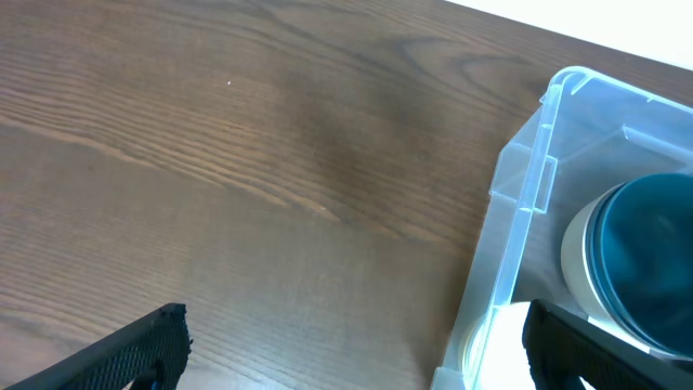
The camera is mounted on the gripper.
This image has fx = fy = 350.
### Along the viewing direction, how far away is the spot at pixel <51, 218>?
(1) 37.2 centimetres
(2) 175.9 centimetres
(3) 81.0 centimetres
(1)

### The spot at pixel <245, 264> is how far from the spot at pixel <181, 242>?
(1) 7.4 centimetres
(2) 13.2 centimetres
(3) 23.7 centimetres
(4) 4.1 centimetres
(1)

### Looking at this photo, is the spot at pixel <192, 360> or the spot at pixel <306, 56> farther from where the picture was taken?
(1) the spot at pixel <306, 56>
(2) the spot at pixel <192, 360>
(1)

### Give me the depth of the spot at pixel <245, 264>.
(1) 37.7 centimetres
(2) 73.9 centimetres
(1)

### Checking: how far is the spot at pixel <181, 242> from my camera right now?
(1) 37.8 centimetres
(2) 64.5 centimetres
(1)

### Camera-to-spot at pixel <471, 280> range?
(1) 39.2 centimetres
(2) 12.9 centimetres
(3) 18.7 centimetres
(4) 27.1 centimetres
(1)

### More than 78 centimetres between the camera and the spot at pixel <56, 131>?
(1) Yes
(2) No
(2)

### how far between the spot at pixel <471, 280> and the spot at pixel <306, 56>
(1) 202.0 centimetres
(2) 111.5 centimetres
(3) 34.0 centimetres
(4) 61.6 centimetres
(3)

